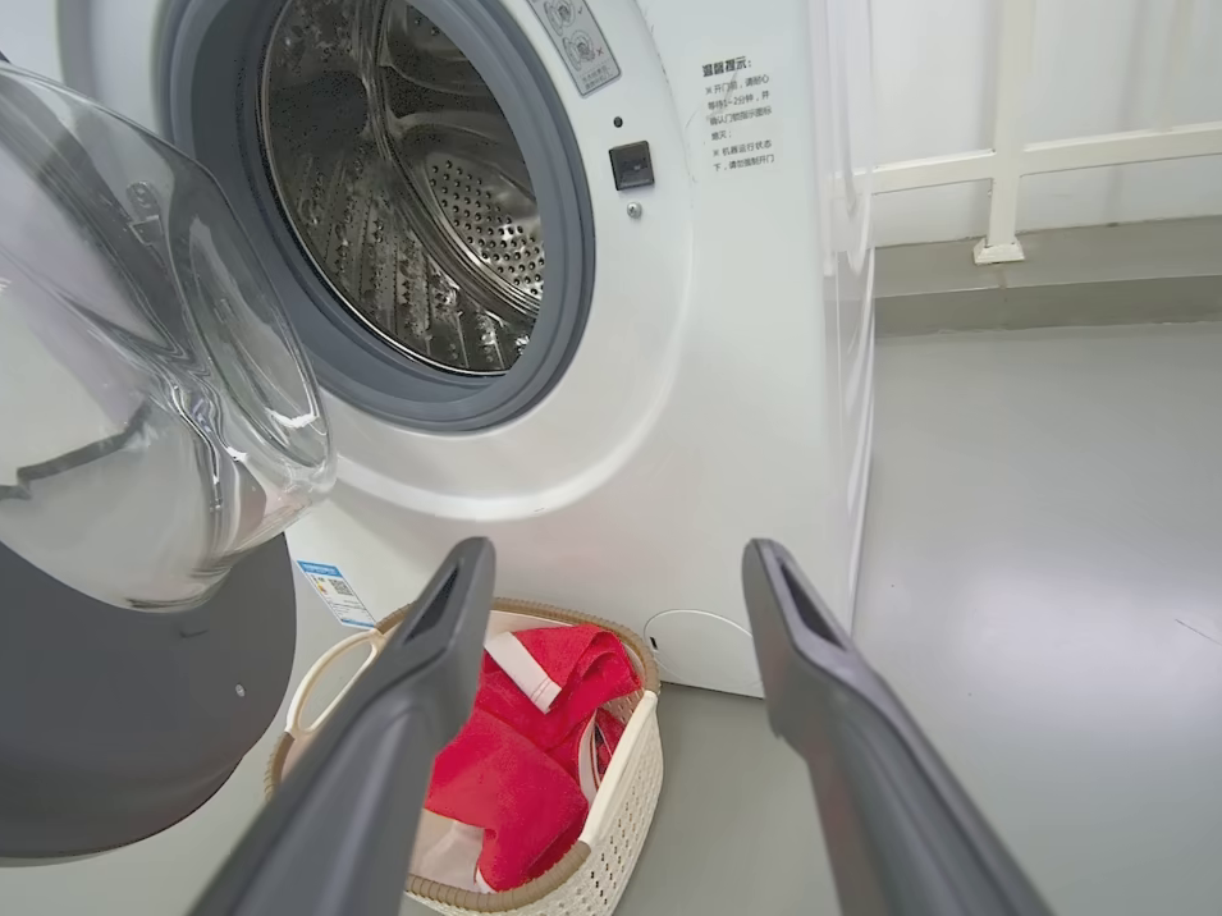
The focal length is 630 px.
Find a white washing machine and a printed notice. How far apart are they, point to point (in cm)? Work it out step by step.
White washing machine: pixel (618, 425), depth ≈ 43.0 cm
Printed notice: pixel (737, 114), depth ≈ 28.2 cm
Gap across the image ≈ 14.3 cm
Depth gap = 43.0 - 28.2 = 14.8 cm
Distance = √(gap across the image² + depth gap²) = √(14.3² + 14.8²) = 20.6 cm
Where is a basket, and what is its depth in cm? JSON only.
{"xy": [607, 869], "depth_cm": 38.6}
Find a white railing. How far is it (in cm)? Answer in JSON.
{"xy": [1085, 156], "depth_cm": 87.8}
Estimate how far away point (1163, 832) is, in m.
0.392
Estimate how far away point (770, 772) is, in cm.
50.0
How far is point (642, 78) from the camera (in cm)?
30.1
